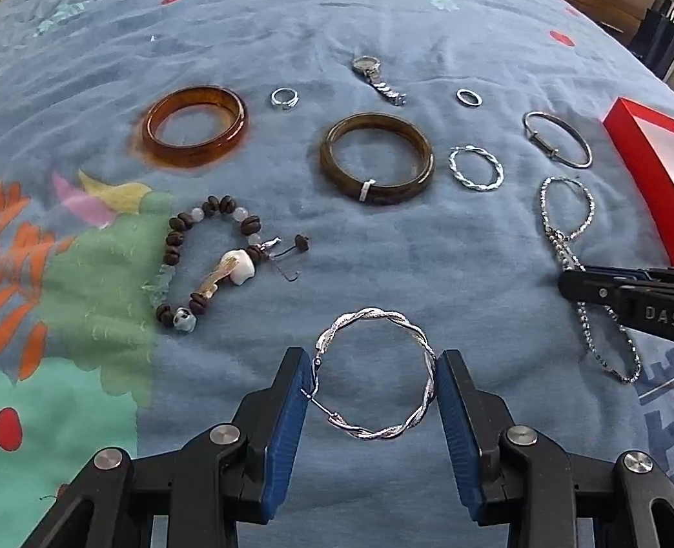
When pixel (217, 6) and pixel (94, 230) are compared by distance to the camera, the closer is pixel (94, 230).
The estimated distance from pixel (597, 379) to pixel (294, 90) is 282 millimeters.
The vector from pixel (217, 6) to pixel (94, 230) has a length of 312 millimeters.
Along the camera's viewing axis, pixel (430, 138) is 265 millimeters out.
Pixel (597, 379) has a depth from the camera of 184 millimeters.
